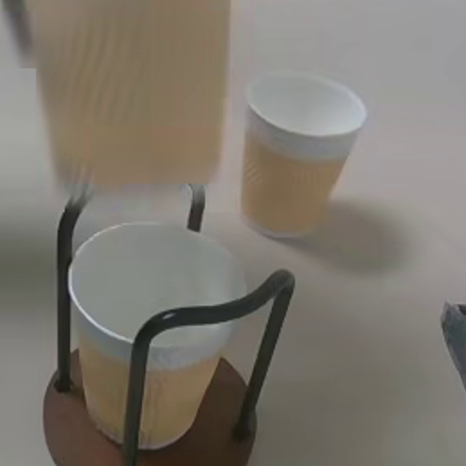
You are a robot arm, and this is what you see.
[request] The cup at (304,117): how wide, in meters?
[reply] 0.057 meters
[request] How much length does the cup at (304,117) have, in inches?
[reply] 3.9 inches
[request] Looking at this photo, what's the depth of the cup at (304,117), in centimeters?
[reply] 42.3 centimeters
